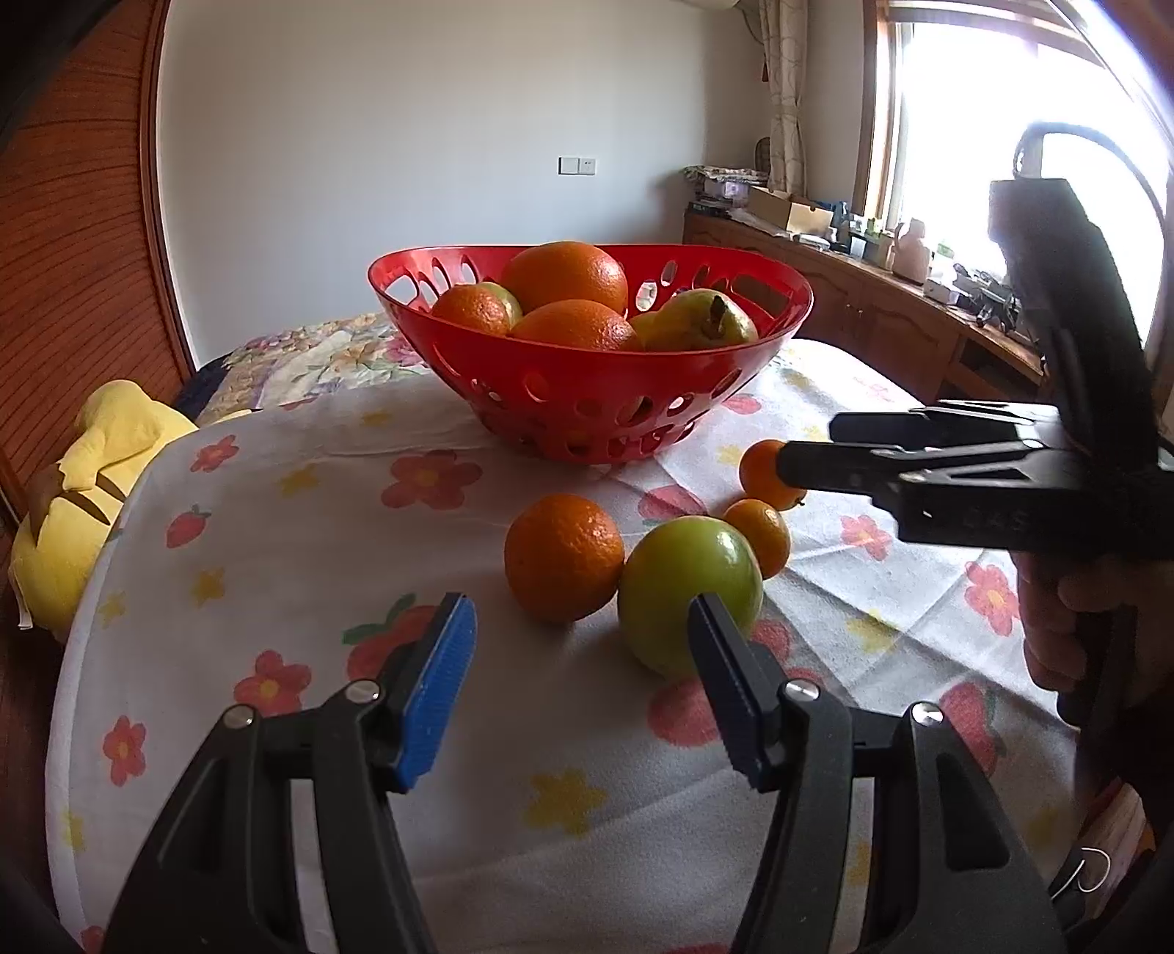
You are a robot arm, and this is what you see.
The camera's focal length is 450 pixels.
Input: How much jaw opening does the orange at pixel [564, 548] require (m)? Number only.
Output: 0.04
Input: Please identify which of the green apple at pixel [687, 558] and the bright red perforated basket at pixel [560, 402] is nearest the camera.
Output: green apple
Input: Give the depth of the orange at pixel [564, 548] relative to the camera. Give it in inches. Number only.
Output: 6
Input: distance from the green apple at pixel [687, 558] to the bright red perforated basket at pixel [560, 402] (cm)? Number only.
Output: 8
